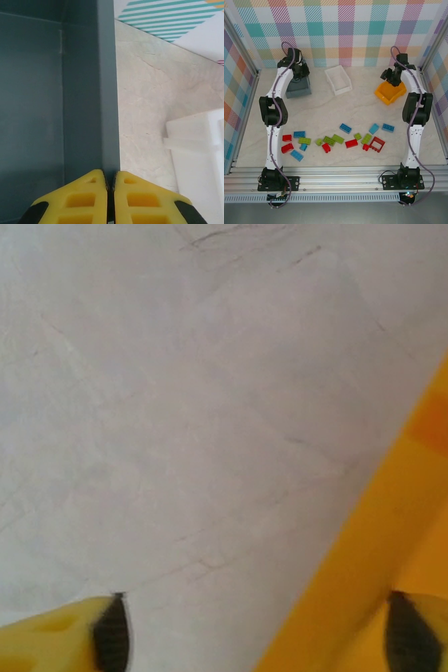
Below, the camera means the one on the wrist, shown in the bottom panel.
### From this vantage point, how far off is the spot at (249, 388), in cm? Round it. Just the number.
17

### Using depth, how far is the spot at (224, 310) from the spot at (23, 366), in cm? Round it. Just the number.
9

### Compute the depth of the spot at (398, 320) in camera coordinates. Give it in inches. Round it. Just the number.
6

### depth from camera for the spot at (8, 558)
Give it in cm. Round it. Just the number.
23

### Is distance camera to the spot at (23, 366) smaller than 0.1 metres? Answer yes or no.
No

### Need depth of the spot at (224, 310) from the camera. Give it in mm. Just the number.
169

